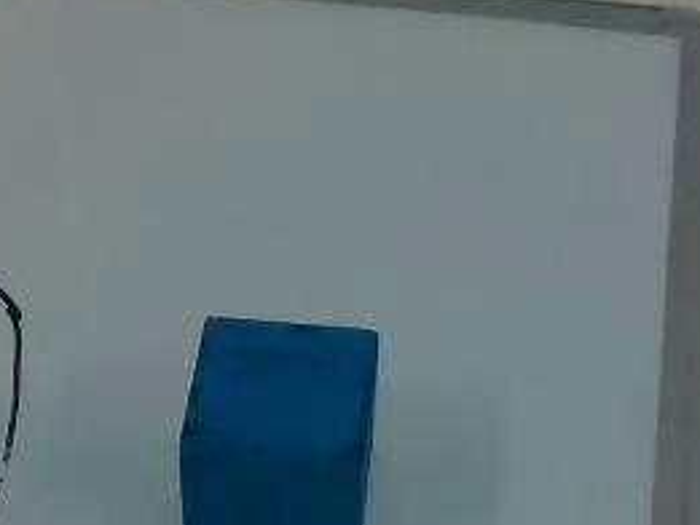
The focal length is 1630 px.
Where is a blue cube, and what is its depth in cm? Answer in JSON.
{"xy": [285, 395], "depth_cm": 44.4}
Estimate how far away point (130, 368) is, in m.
0.522
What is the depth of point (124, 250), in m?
0.558
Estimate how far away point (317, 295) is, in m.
0.543
